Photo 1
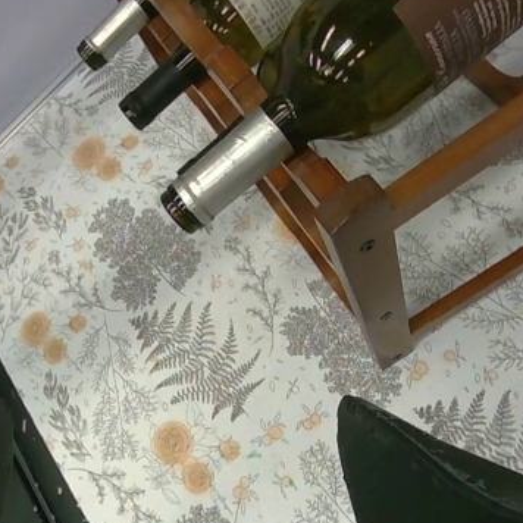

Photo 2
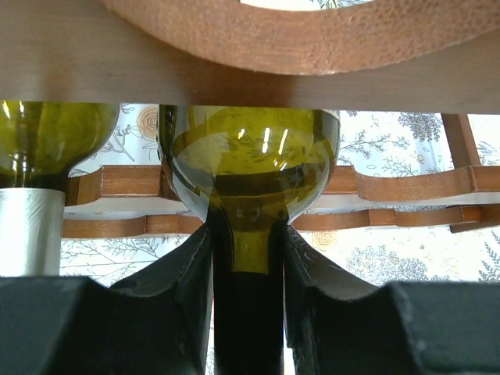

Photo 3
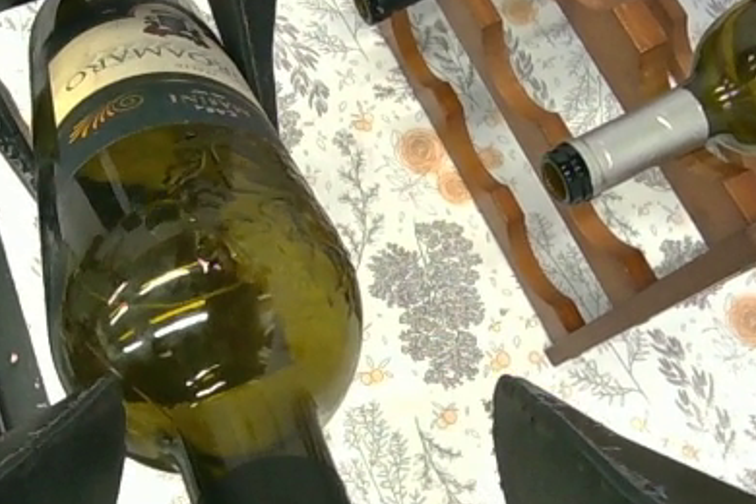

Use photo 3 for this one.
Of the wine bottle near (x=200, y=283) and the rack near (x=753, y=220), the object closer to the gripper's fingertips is the wine bottle.
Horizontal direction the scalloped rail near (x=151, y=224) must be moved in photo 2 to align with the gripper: right.
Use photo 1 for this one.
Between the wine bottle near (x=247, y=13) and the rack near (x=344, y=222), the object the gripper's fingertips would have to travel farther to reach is the wine bottle.
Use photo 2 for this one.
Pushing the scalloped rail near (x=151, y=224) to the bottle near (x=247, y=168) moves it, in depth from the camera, closer
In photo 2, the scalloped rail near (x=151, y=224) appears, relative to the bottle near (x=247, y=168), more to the left.
